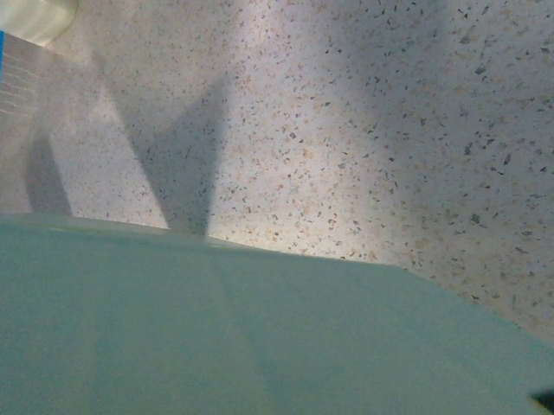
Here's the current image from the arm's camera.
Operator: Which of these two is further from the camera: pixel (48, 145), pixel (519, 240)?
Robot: pixel (48, 145)
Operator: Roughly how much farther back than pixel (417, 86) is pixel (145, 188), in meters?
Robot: 0.131 m
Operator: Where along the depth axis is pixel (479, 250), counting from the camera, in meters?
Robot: 0.148 m
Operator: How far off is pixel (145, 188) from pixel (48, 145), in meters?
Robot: 0.237 m
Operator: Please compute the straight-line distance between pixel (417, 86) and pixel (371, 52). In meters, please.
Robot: 0.035 m
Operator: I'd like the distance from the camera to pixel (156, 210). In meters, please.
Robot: 0.288 m
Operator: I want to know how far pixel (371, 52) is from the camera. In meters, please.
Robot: 0.185 m
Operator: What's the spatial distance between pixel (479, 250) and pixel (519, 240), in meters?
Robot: 0.016 m
